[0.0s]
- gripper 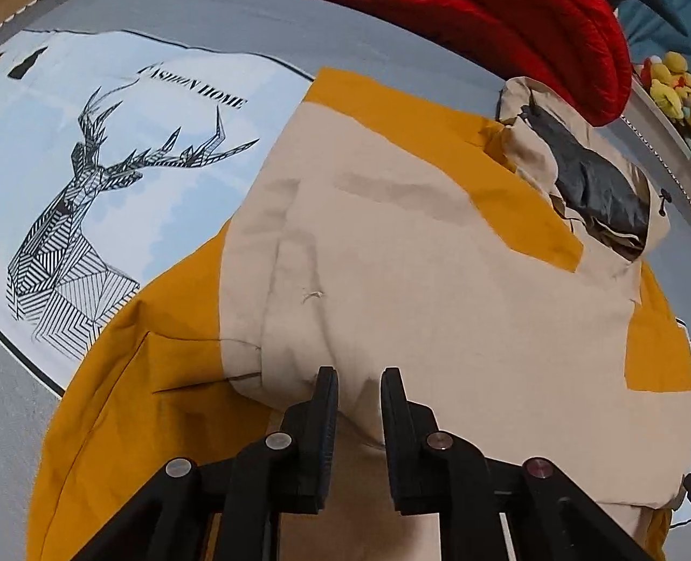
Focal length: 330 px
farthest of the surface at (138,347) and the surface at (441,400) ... the surface at (441,400)
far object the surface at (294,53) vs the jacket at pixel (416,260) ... the surface at (294,53)
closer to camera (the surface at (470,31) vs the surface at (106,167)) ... the surface at (106,167)
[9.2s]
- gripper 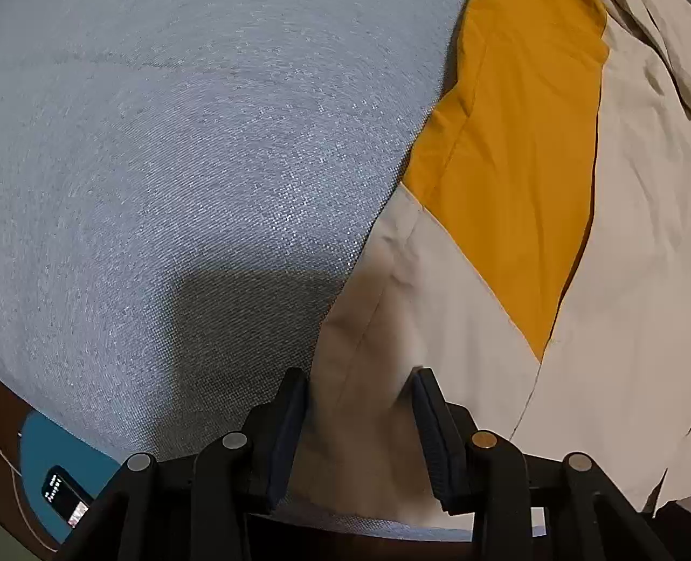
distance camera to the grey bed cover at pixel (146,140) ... 12.0 cm
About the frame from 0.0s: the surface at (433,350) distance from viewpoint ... 16.4 cm
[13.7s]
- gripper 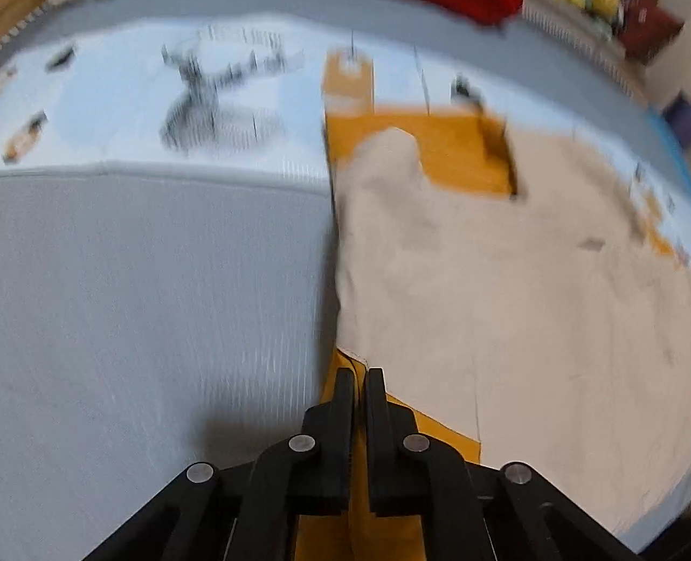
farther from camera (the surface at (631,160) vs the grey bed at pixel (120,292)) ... the surface at (631,160)
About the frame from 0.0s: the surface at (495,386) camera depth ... 17.4 cm
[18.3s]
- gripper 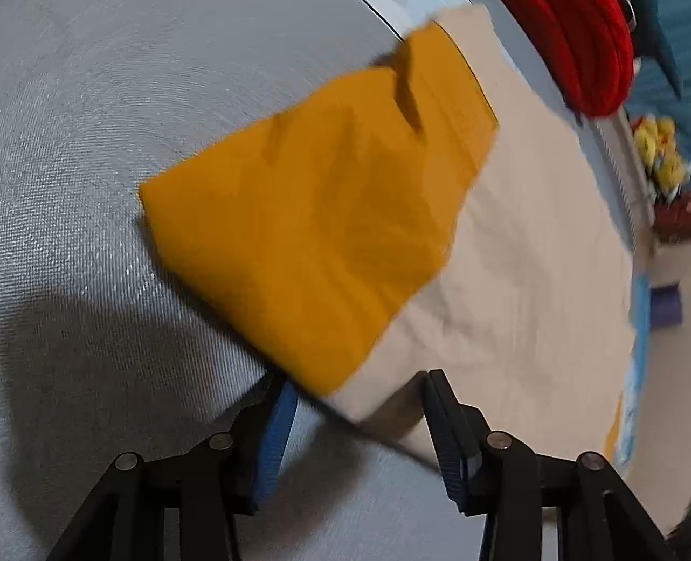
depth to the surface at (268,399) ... 9.2 cm
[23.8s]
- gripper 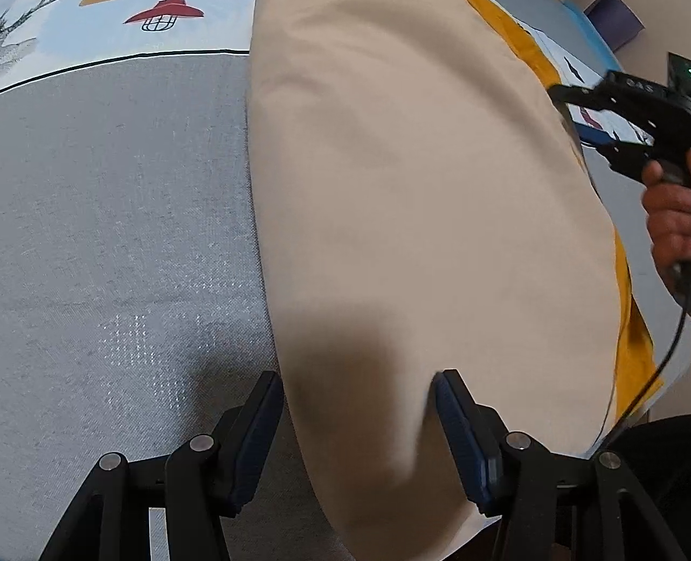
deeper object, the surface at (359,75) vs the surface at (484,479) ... the surface at (359,75)
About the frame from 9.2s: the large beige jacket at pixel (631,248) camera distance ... 14.1 cm
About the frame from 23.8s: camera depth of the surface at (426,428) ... 11.5 cm
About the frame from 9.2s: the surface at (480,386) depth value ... 12.7 cm
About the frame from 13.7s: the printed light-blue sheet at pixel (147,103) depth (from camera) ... 25.7 cm
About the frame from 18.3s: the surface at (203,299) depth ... 10.3 cm
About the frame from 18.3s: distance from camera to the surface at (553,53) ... 47.9 cm
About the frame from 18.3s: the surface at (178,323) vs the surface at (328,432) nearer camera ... the surface at (178,323)
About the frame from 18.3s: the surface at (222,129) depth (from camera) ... 12.0 cm
